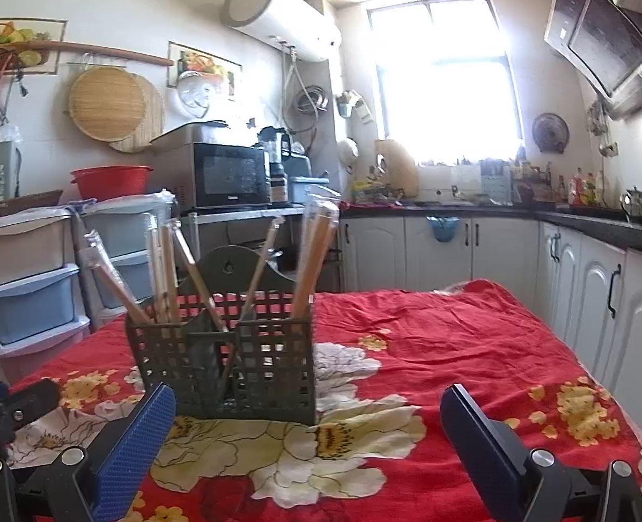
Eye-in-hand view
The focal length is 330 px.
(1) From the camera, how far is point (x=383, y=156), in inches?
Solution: 95.8in
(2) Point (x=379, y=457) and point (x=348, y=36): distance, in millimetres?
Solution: 3107mm
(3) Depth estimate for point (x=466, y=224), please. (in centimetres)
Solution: 175.2cm
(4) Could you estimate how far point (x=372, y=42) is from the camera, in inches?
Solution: 93.6in
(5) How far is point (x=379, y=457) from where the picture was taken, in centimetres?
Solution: 21.7cm
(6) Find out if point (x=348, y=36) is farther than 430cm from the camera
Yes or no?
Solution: no
